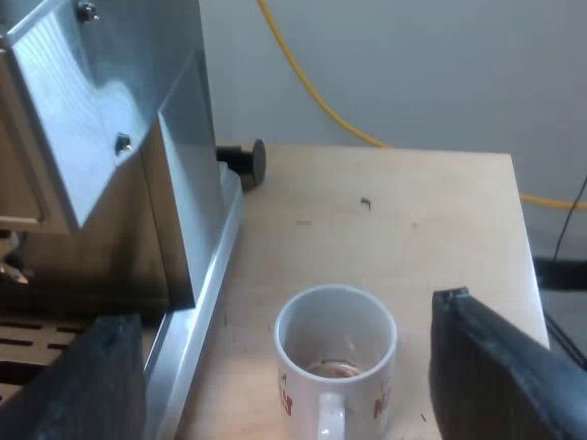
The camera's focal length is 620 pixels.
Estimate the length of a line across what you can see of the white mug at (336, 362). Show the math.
Physical span ≈ 7.5 cm
Edge pixels: (278, 362), (393, 362)
Span in the image = 393 − 278 = 115 px
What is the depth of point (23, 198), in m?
0.289
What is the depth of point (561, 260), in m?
1.472
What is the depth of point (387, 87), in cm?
123.3
